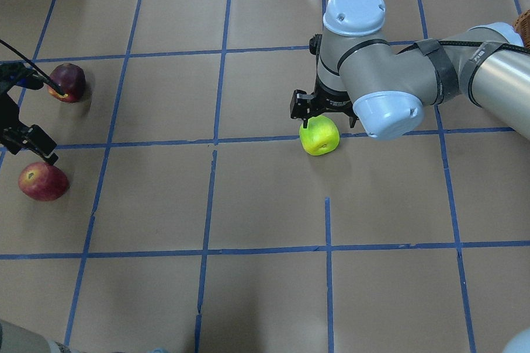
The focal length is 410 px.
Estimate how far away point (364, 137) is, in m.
0.87
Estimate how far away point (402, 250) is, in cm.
77.6
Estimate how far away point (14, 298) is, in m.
0.78
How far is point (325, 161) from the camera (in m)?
0.86
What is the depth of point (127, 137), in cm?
90.9
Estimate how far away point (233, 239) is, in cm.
80.3
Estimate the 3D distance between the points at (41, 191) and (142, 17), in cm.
49.4
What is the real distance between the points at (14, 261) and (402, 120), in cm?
81.6
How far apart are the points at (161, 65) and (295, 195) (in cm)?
46.9
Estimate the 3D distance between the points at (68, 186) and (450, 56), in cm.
80.4
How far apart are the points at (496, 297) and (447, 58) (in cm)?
48.3
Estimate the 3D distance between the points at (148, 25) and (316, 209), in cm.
64.7
